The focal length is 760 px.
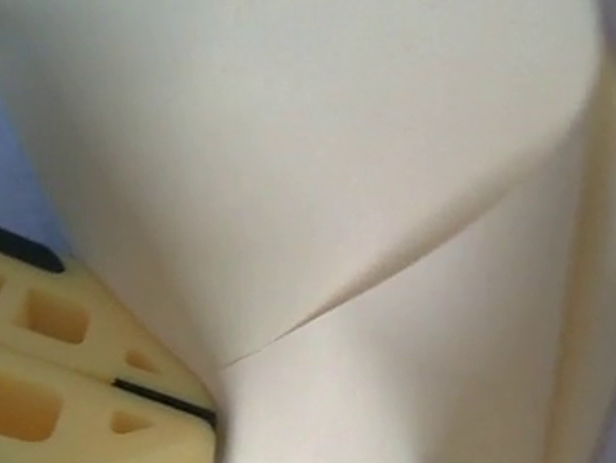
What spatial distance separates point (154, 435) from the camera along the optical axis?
107 mm

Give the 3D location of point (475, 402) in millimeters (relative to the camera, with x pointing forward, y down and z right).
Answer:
(84, 20, 19)

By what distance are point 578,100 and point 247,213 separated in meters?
0.05

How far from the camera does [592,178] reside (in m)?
0.07

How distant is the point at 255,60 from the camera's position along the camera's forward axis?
100 mm

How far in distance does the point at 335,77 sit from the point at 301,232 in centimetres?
2.1

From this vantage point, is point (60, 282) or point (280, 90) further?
point (60, 282)

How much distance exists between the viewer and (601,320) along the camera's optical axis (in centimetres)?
7.2

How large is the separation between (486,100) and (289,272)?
38mm

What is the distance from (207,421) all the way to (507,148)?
0.215 feet

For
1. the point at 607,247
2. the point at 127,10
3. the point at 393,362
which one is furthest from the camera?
the point at 127,10

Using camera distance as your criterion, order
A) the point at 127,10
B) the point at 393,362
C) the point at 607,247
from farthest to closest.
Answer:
1. the point at 127,10
2. the point at 393,362
3. the point at 607,247

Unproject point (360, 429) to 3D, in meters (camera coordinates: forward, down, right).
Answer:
(0.098, 0.026, 0.007)

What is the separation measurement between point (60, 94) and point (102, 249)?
0.03 metres

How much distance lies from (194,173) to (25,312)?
0.111 ft

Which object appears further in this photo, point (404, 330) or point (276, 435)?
point (276, 435)

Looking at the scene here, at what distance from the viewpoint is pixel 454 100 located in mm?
80

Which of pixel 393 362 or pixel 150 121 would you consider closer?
pixel 393 362

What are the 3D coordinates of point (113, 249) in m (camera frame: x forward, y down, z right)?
(0.130, 0.003, -0.032)

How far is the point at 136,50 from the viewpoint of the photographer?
11.7 cm

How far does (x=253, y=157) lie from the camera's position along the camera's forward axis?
0.10m

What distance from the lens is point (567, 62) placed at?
7.0cm

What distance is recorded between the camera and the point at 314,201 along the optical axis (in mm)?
96
